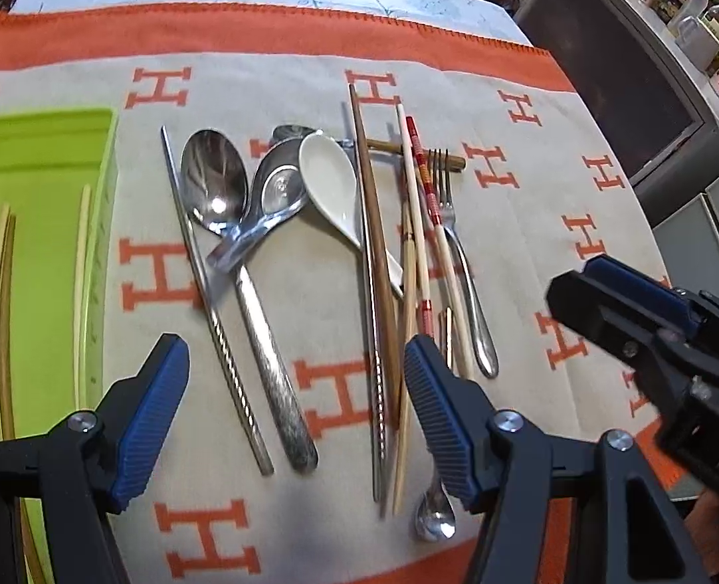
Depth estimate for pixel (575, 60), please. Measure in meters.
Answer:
Estimated at 0.732 meters.
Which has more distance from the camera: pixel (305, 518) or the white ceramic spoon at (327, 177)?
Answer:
Probably the white ceramic spoon at (327, 177).
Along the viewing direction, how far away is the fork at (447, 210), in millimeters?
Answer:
Somewhere near 286 millimeters.
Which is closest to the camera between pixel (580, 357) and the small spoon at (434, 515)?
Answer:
Should be the small spoon at (434, 515).
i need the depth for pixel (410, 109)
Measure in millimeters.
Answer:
That's 315 millimeters.
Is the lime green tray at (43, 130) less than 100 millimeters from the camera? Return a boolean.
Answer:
False
